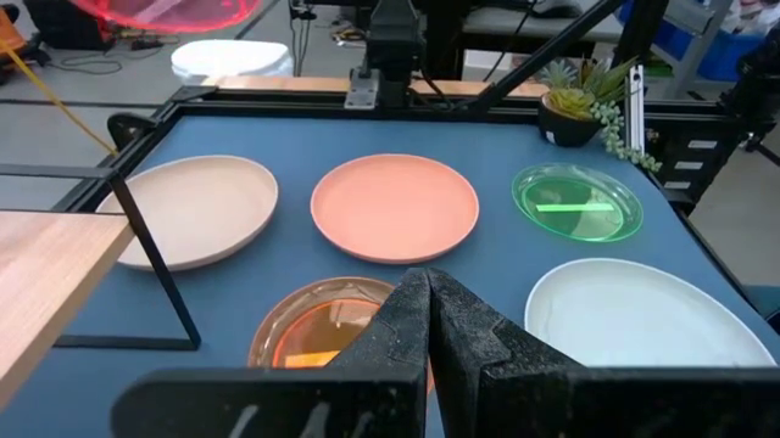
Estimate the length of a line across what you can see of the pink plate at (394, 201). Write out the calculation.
Physical size: about 19.4 cm
Edges: (311, 209), (478, 209)
Size in pixels = 478 - 311 = 167 px
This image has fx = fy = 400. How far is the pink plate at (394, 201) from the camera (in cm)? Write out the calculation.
Distance from the camera = focal length * physical size / size in pixels = 400 * 19.4 / 167 = 46.5 cm
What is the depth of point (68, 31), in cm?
347.0
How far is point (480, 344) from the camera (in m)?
0.065
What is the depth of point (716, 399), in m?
0.036
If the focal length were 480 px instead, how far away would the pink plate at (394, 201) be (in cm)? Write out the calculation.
Distance from the camera = focal length * physical size / size in pixels = 480 * 19.4 / 167 = 55.8 cm
